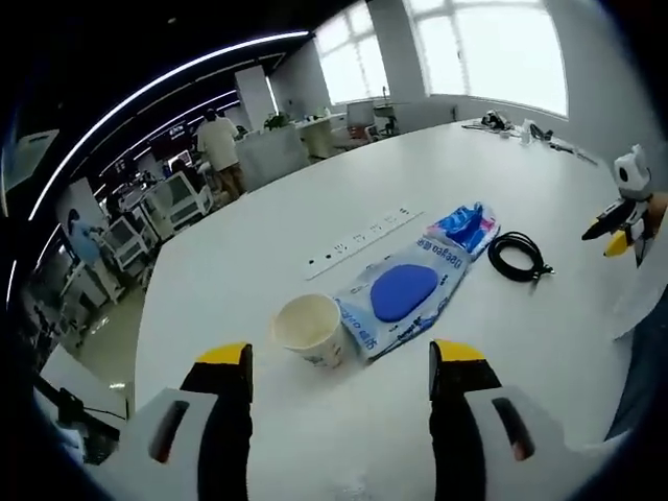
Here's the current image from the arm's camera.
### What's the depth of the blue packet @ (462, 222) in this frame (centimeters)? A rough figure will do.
Maybe 36 cm.

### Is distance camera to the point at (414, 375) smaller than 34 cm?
yes

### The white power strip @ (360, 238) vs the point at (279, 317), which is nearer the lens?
Going with the point at (279, 317).

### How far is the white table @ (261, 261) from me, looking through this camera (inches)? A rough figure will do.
Around 18 in.

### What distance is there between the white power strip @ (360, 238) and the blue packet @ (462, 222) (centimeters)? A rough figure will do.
Best guess: 20 cm.

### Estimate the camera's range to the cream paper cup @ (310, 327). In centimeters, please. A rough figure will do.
Roughly 24 cm.

